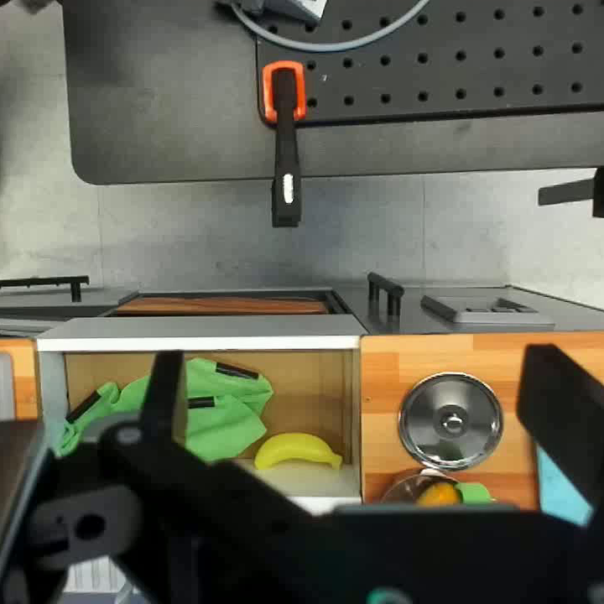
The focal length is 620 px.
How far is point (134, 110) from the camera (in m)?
0.46
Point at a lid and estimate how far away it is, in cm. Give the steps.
Location: (450, 409)
Endpoints: (399, 421), (502, 421)
Span in the image = 502 - 399 = 103 px
Physical span ~ 9.4 cm
Distance = focal length * physical span / span in the image = 620 * 9.4 / 103 = 56.6 cm
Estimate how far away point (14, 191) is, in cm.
120.6
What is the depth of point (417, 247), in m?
1.17
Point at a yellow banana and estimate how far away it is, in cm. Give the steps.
Location: (294, 445)
Endpoints: (257, 451), (332, 451)
Span in the image = 332 - 257 = 75 px
Physical span ~ 8.5 cm
Distance = focal length * physical span / span in the image = 620 * 8.5 / 75 = 70.3 cm
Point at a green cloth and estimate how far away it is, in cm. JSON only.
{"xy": [227, 426], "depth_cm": 67.5}
